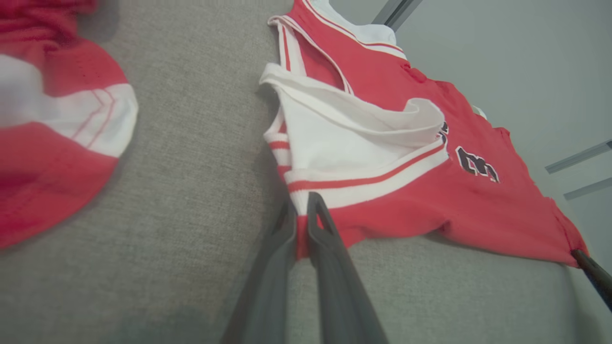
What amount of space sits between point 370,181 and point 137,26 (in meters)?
0.17

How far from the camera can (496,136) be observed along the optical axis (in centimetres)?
34.7

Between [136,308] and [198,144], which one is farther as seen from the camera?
[198,144]

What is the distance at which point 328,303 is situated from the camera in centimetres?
6.2

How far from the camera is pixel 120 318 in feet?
0.26

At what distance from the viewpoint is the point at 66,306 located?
74 mm

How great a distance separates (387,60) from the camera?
0.27 metres

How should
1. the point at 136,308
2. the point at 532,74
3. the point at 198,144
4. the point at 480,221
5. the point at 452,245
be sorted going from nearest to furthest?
the point at 136,308 < the point at 198,144 < the point at 452,245 < the point at 480,221 < the point at 532,74

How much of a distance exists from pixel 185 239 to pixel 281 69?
0.12m

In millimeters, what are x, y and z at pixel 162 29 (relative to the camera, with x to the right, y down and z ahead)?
(-87, -93, 138)

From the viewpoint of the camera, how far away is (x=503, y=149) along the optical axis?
0.33 metres

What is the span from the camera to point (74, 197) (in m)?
0.08

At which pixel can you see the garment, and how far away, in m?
(383, 200), 0.149 m

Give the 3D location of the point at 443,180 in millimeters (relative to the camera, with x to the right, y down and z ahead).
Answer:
(119, -2, 201)

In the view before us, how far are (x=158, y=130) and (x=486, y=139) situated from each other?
381mm

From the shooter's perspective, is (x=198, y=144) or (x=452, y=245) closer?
(x=198, y=144)

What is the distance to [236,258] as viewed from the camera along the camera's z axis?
105mm
